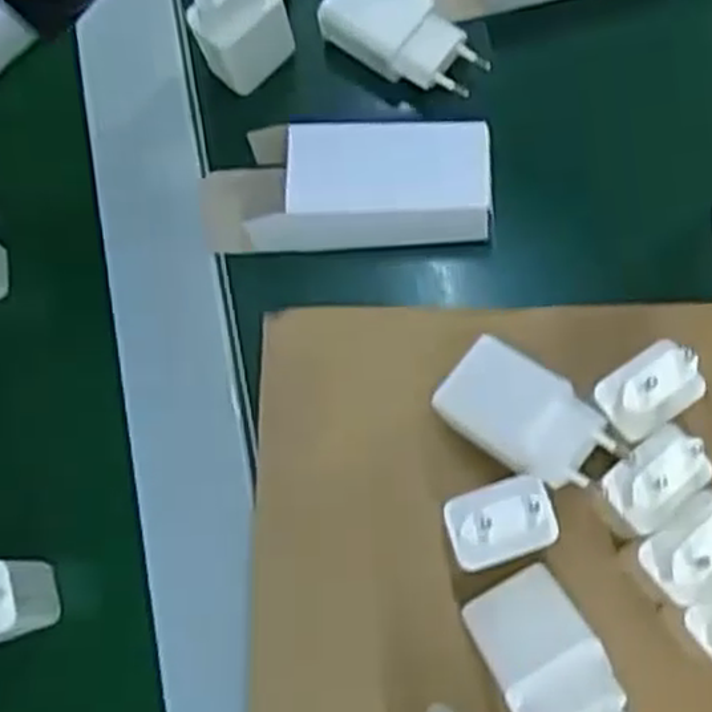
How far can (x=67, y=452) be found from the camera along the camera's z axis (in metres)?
0.496

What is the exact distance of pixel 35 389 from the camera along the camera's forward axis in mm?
496

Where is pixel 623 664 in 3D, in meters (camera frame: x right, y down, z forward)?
(0.110, 0.125, 0.383)

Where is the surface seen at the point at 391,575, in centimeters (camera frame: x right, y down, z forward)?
(1.7, 9.3, 41.0)

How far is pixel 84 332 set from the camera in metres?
0.503

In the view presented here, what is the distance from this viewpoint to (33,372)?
1.627 ft

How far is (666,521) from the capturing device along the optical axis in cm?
34.6

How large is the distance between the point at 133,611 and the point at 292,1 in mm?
312

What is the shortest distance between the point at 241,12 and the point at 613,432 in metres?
0.241

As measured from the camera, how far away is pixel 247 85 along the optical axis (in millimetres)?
455

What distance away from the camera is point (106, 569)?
48.9 cm

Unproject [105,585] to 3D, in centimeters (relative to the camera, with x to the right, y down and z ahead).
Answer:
(-12.1, 11.1, 48.4)

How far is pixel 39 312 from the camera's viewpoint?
0.496m

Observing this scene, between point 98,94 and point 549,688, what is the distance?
32.0cm

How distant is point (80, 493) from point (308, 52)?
0.249 meters

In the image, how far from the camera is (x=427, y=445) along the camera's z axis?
1.341 ft

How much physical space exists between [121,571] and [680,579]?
0.281 metres
